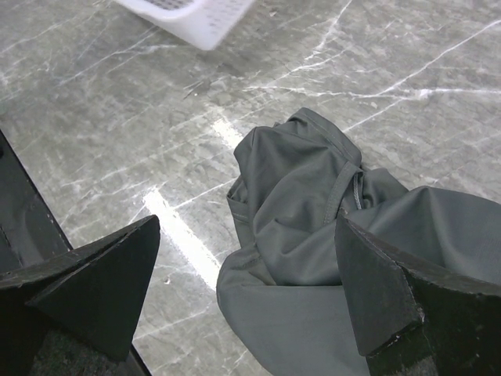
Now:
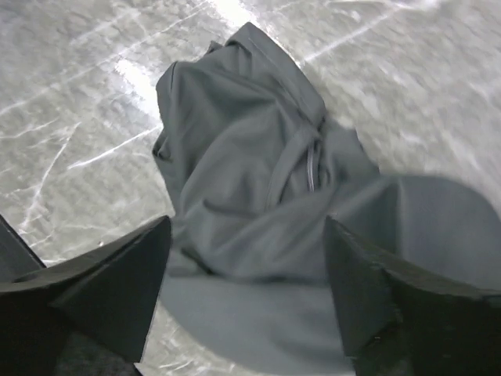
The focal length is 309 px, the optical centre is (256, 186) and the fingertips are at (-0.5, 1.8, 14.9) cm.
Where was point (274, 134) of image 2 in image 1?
[328, 171]
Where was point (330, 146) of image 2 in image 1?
[370, 178]
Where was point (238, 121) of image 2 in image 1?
[299, 166]
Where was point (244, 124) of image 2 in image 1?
[304, 167]
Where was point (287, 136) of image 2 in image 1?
[338, 169]
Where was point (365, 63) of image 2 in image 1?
[385, 131]
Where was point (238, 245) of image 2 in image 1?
[304, 251]
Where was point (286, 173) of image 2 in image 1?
[339, 196]
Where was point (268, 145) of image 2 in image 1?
[323, 180]
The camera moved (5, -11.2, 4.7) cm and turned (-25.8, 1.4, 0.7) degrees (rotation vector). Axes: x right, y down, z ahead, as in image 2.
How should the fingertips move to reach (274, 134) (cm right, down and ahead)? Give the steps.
Match in image 1: (328, 171)
Lens distortion: small
With the camera's turn undone = (328, 171) rotated by (25.8, -1.4, -0.7) degrees = (328, 17)
Disparity in y = 17 - 134 = -117 px
Pixels from centre = 17 - 186 = -169 px
Depth = (focal length * move down - pixels from centre * move ahead) / disparity = (309 * (-11.2) - (-169) * 4.7) / (-117) = (-3460.8 - (-794.3)) / (-117) = -2666.5 / (-117) = 22.8 cm
Right of the camera = (x - centre x) * depth / focal length = (274 - 256) * 22.8 / 309 = 1.3 cm
Down from the camera = (y - centre y) * depth / focal length = (134 - 186) * 22.8 / 309 = -3.8 cm
Offset = (right, down, depth) - fingertips = (1.3, -3.8, 22.8) - (-0.5, 1.8, 14.9) = (1.8, -5.6, 7.9) cm
Between the fingers? no
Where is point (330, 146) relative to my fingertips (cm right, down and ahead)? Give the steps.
Match in image 1: (370, 178)
Lens distortion: small
With the camera's turn undone = (370, 178) rotated by (25.8, -1.4, -0.7) degrees = (374, 26)
Disparity in y = 26 - 146 = -120 px
Pixels from centre = 26 - 186 = -160 px
Depth = (focal length * move down - pixels from centre * move ahead) / disparity = (309 * (-11.2) - (-160) * 4.7) / (-120) = (-3460.8 - (-752)) / (-120) = -2708.8 / (-120) = 22.6 cm
Right of the camera = (x - centre x) * depth / focal length = (330 - 256) * 22.6 / 309 = 5.4 cm
Down from the camera = (y - centre y) * depth / focal length = (146 - 186) * 22.6 / 309 = -2.9 cm
Offset = (right, down, depth) - fingertips = (5.4, -2.9, 22.6) - (-0.5, 1.8, 14.9) = (5.9, -4.7, 7.7) cm
Between the fingers? no
